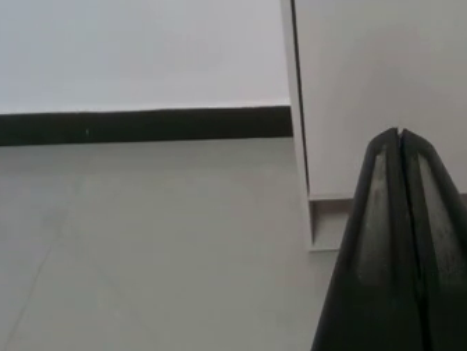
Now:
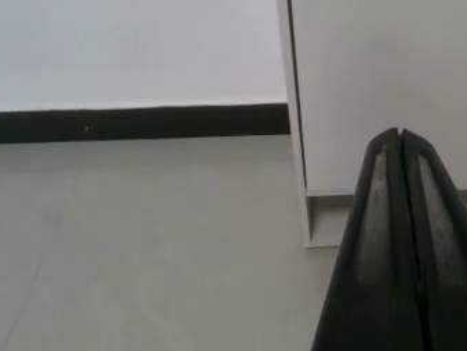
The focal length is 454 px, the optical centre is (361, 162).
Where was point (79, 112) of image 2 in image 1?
[81, 114]
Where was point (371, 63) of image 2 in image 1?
[375, 66]
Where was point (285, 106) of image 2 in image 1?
[288, 109]
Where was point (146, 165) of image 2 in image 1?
[147, 167]
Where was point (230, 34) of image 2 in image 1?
[232, 36]
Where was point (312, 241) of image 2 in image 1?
[314, 245]
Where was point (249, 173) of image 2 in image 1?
[251, 176]
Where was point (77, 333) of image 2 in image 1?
[76, 337]
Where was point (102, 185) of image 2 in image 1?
[103, 188]
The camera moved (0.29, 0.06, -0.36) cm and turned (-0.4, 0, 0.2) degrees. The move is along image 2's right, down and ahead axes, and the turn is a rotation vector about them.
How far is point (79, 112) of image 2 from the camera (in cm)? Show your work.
Match in image 1: (81, 114)
Lens distortion: small
Without the rotation = (81, 114) rotated by (0.4, 0, -0.2) degrees = (81, 112)
Parallax in x = 81 − 79 = 2 px, too small to triangulate
Estimated depth ≈ 68.4 cm
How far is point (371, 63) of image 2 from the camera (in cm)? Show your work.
Match in image 1: (375, 66)
Lens distortion: small
Without the rotation = (375, 66) rotated by (0.4, 0, -0.2) degrees = (375, 63)
Parallax in x = 375 − 371 = 4 px, too small to triangulate
Estimated depth ≈ 40.8 cm
